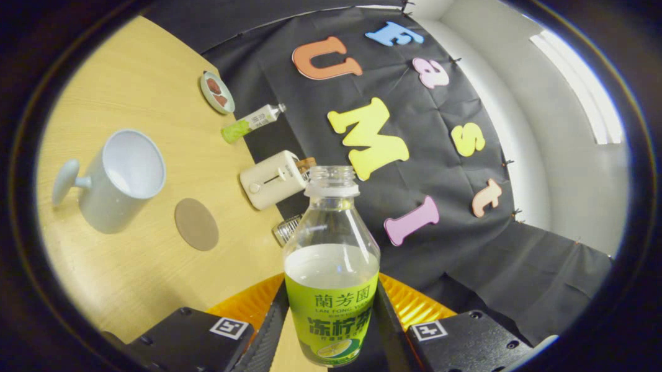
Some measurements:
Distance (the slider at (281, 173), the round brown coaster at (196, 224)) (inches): 9.7
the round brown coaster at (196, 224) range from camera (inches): 10.6
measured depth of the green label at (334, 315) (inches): 3.5
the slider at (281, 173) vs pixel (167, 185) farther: slider at (281, 173)
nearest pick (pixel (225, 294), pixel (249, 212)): pixel (225, 294)
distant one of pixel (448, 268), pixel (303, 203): pixel (448, 268)
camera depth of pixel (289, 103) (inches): 27.8
